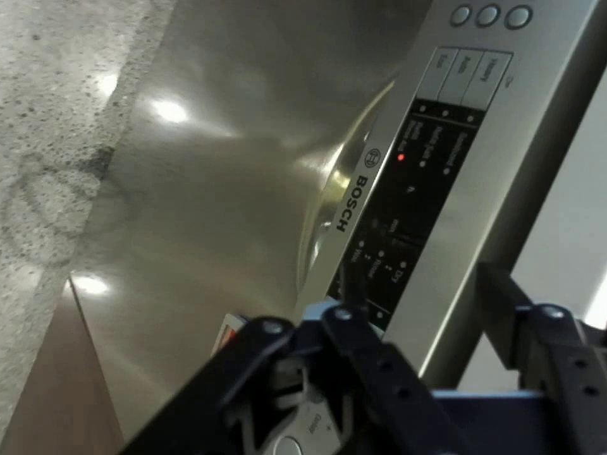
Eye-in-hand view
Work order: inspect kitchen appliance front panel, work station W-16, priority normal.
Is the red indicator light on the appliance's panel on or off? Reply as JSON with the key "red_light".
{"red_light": "on"}
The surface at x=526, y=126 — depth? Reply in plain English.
Close to 0.206 m.
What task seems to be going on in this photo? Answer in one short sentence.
A gripper seems to be reaching toward the front of a Bosch appliance, perhaps to operate it.
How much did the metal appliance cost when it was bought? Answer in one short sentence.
The photo can't show what the appliance cost, so I can't tell.
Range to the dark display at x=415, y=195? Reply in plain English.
It's 0.239 m away.
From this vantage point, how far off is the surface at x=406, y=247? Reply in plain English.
About 0.235 m from the camera.
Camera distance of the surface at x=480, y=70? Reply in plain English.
I'd say 0.227 m.
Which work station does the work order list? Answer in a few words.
Work station W-16
